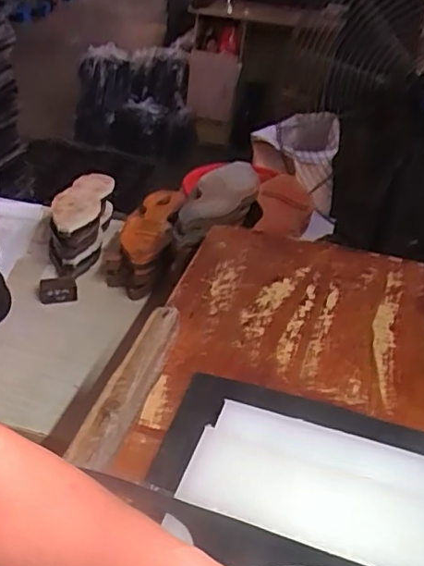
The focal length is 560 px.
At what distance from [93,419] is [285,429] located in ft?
0.646

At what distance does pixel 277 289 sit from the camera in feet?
2.663

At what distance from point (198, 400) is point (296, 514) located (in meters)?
0.183

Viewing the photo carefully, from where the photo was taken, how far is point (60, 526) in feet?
1.005

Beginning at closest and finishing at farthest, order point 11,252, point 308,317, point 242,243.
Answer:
point 308,317 < point 242,243 < point 11,252

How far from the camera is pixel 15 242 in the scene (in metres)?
1.273

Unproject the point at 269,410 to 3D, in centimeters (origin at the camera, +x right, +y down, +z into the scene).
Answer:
(5.9, 13.3, 58.1)

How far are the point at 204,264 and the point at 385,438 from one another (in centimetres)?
39.2

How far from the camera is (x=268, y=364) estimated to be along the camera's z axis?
0.678 metres

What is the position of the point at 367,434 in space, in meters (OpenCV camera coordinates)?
(0.157, 0.155, 0.576)

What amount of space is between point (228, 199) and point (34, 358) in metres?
0.462

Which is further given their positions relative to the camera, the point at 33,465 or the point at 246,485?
the point at 246,485

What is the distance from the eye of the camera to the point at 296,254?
2.916 ft

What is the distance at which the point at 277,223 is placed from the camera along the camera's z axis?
1.165m

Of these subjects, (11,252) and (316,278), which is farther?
(11,252)

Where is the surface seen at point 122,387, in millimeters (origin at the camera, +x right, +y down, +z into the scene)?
(-96, 112, 587)

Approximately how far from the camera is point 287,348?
2.324ft

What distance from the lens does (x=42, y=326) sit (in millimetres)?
1016

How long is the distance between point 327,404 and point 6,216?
38.06 inches

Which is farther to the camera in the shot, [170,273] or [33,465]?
[170,273]

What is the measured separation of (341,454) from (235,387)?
136mm

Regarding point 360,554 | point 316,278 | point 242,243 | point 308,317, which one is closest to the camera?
point 360,554

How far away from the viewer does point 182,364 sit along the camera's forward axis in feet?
2.192
